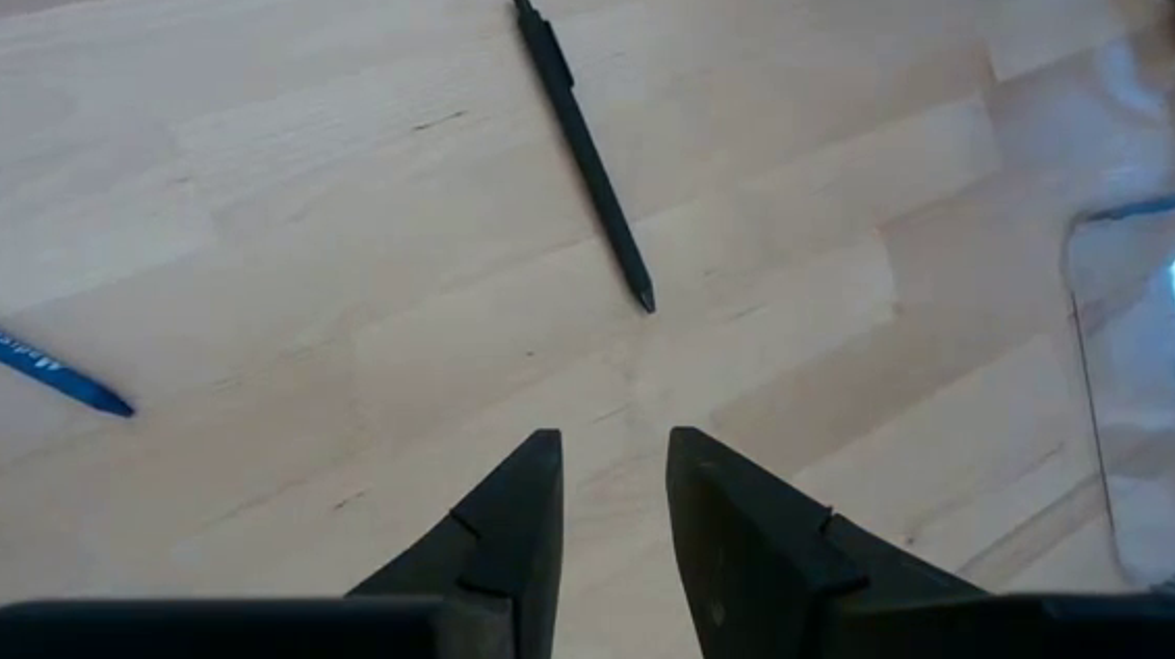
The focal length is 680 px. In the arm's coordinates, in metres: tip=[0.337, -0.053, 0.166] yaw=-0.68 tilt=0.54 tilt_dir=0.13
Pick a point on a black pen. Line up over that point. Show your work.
Black pen: pixel (535, 28)
Spot straight below the gripper: (411, 409)
Gap right in the picture ~ 0.050 m
Gap up in the picture ~ 0.160 m
Picture right, in the arm's axes = (cos(yaw), sin(yaw)) = (cos(-0.68), sin(-0.68)) = (0.778, -0.629)
Picture up, in the arm's axes = (-sin(yaw), cos(yaw)) = (0.629, 0.778)
Move = gap right * picture right + gap up * picture up = 0.050 * (0.778, -0.629) + 0.160 * (0.629, 0.778) = (0.140, 0.093) m
Goal = tip + move = (0.337, -0.053) + (0.140, 0.093) = (0.477, 0.040) m
Distance to move = sqrt(0.140**2 + 0.093**2) = 0.168 m
Already lined up (within 0.02 m)? 0.168 >= 0.02, so no
